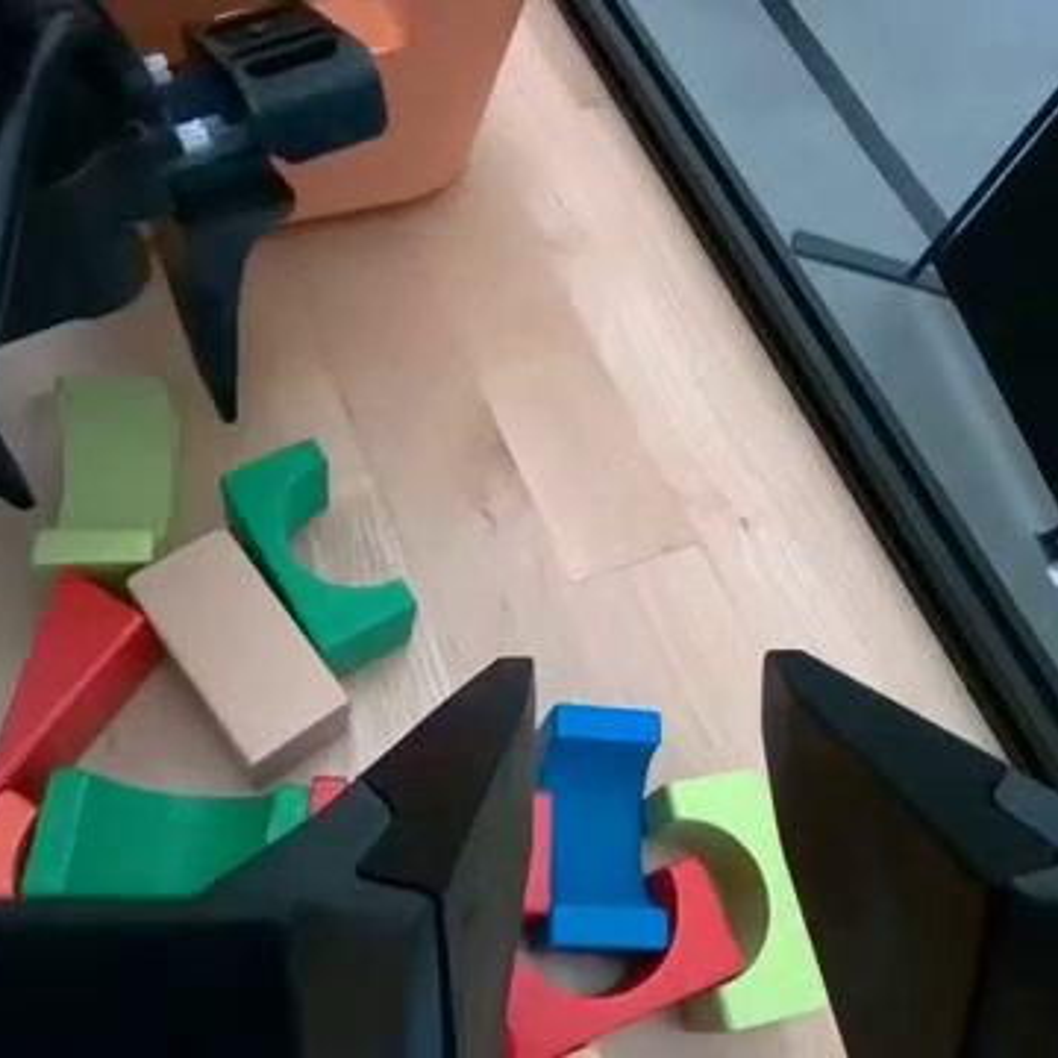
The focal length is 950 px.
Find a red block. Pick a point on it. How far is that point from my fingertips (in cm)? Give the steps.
Where the fingertips would meet: pixel (641, 694), depth ≈ 10.9 cm
Red block: pixel (95, 650), depth ≈ 23.5 cm
Ahead = object depth − fingertip depth = 23.5 − 10.9 = 12.6 cm
Right of the fingertips ≈ -12.4 cm
Down from the fingertips ≈ 1.1 cm
Distance = √(ahead² + right² + down²) = √(12.6² + (-12.4)² + 1.1²) = 17.7 cm
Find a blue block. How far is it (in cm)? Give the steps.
Location: (598, 739)
Opposite edges: (601, 708), (605, 949)
Span in the image = √((605 − 601)² + (949 − 708)²) = 241 px
Real span ≈ 5.9 cm
Distance = focal length × real span / span in the image = 950 × 5.9 / 241 = 23.3 cm
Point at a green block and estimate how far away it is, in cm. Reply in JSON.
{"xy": [357, 618], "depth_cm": 25.7}
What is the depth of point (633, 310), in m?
0.36
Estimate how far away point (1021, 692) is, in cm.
29.8
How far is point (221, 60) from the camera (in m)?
0.21
